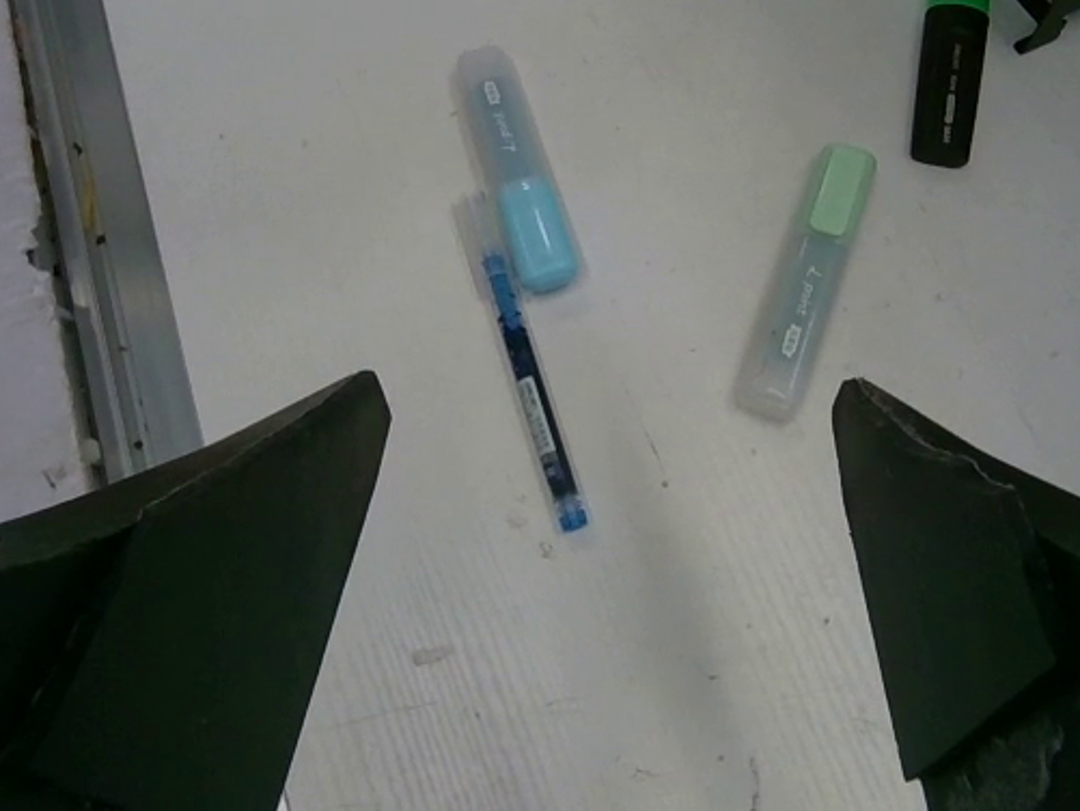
The real-world width of the blue highlighter at pixel <518, 197> is close to 2.4 centimeters.
The distance separating the blue pen at pixel <533, 391> and the light green highlighter at pixel <809, 275> is roughly 11.4 centimeters.
